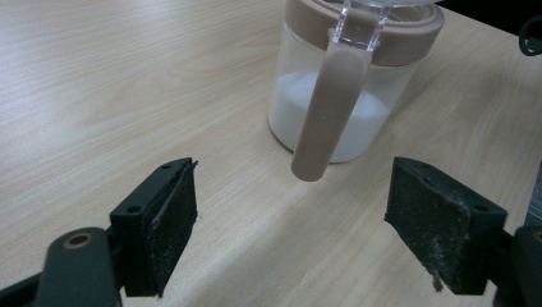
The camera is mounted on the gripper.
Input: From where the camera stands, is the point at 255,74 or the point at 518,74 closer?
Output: The point at 255,74
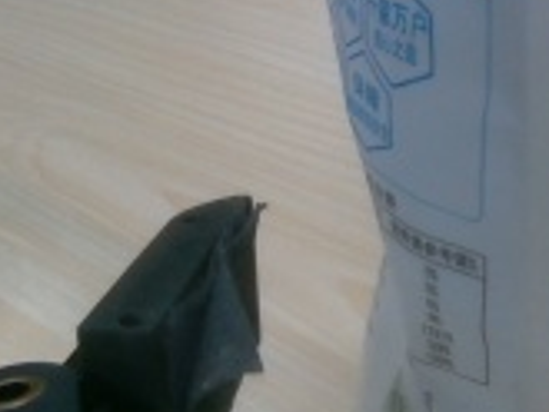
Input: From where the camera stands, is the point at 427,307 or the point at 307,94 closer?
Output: The point at 427,307
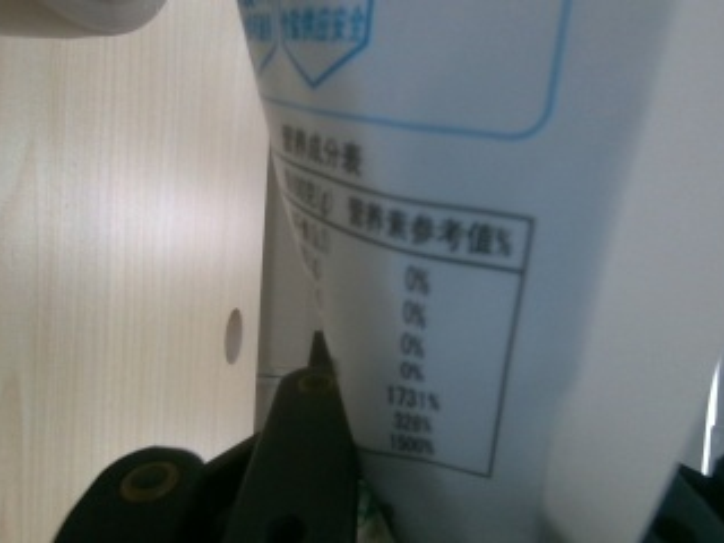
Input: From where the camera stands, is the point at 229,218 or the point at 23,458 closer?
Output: The point at 23,458
